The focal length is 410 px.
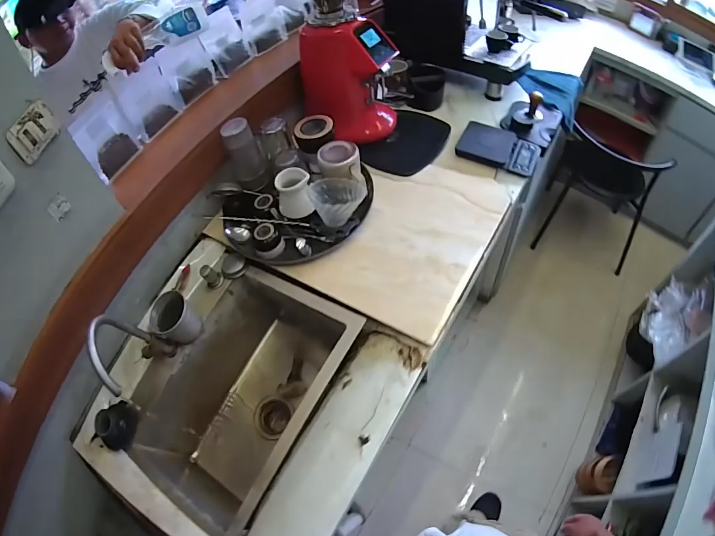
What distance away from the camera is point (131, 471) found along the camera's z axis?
0.65 metres

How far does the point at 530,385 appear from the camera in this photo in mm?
1444

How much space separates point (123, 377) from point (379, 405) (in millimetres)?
585

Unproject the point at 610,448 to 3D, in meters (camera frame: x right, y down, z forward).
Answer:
(0.874, 0.608, 1.100)

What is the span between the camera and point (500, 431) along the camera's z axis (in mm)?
1384

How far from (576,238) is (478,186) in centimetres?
121.8

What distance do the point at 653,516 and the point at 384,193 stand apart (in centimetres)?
113.0

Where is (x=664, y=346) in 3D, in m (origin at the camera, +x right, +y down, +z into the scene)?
(0.988, 0.220, 1.016)

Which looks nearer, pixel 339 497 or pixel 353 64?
pixel 339 497

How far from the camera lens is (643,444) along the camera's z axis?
2.923ft

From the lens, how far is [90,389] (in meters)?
0.70

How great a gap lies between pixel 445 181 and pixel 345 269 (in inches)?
12.34

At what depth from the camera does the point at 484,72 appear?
3.423 feet

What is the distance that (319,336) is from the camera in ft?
3.04

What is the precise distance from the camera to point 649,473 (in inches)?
31.62

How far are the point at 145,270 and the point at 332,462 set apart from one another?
0.55m

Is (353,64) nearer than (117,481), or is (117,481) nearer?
(117,481)

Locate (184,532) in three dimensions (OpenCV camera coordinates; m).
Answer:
(-0.326, 0.442, 0.554)

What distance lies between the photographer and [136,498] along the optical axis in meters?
0.60

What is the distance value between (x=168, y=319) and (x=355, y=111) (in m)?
0.61
